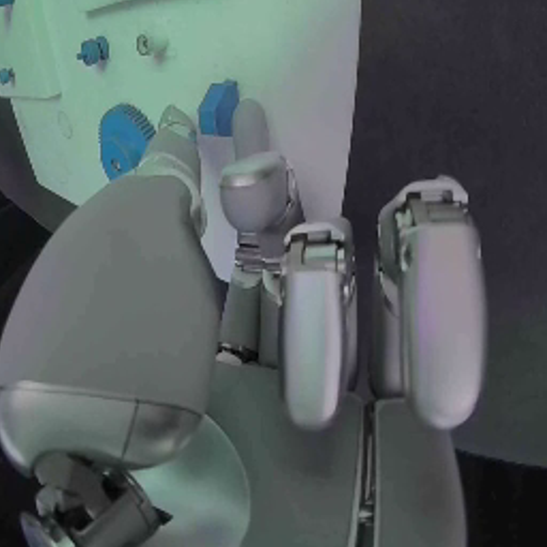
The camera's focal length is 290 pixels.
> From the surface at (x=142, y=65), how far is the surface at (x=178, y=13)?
approx. 45 mm
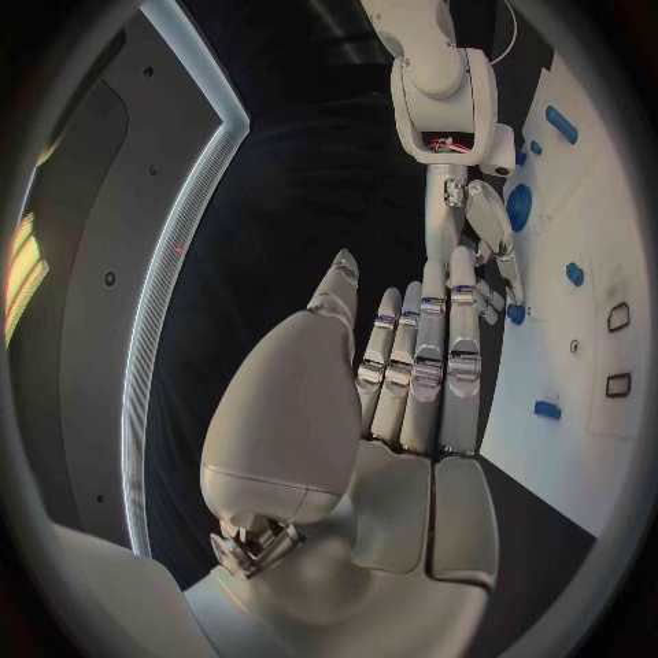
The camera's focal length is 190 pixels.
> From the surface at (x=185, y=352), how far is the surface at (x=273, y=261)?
approx. 670 mm
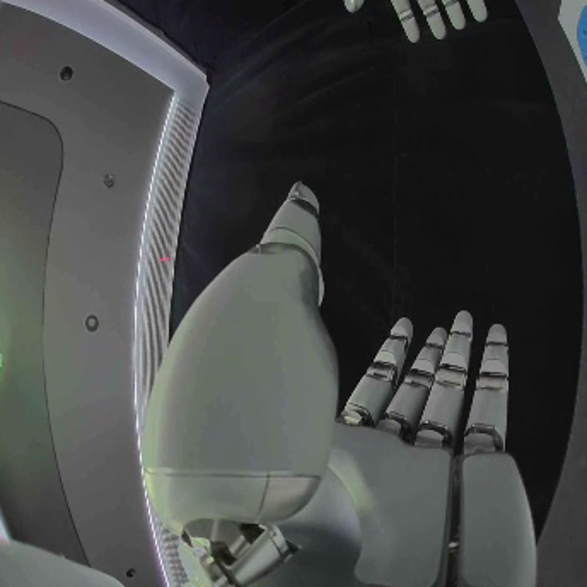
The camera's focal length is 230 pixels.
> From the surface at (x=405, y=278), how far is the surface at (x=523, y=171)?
approx. 353 mm
